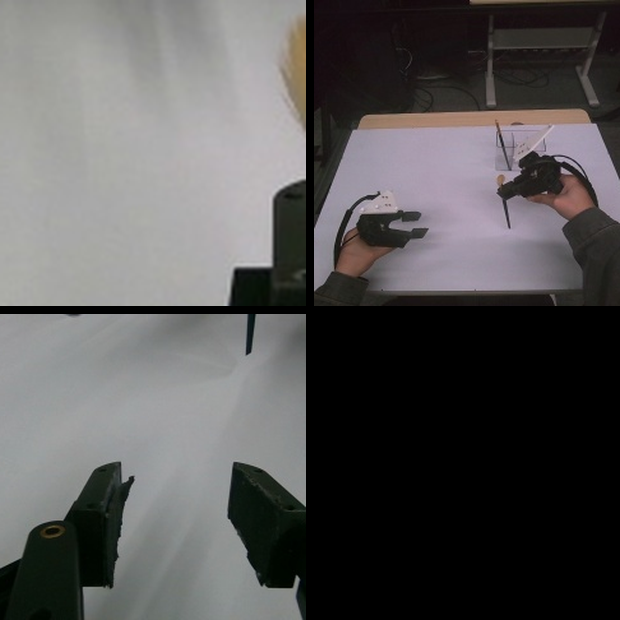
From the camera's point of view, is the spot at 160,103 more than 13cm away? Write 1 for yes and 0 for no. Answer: 1
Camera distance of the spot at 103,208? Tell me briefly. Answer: Depth: 27.7cm.
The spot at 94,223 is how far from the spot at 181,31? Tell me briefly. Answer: approx 9.9cm
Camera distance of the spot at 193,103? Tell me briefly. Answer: I'd say 28.7cm.
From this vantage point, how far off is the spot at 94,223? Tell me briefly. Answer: Around 27.6cm.
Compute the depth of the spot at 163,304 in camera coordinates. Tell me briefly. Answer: The spot at 163,304 sits about 24.7cm away.
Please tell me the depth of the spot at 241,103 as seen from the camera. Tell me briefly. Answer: The depth is 27.8cm.
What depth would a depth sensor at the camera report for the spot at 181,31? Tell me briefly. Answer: It's 30.9cm away.
